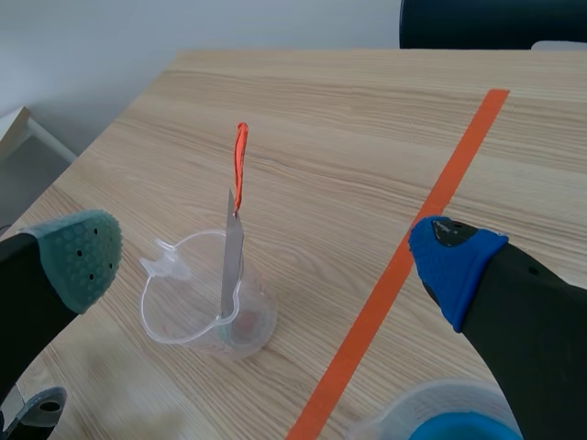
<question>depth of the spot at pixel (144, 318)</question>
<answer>Approx. 27.1 centimetres</answer>
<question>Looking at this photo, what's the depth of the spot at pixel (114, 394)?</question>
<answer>Approx. 35.2 centimetres</answer>
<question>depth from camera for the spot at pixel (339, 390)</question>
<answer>Approx. 27.1 centimetres</answer>
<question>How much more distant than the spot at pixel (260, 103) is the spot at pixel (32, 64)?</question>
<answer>Approx. 39.7 centimetres</answer>
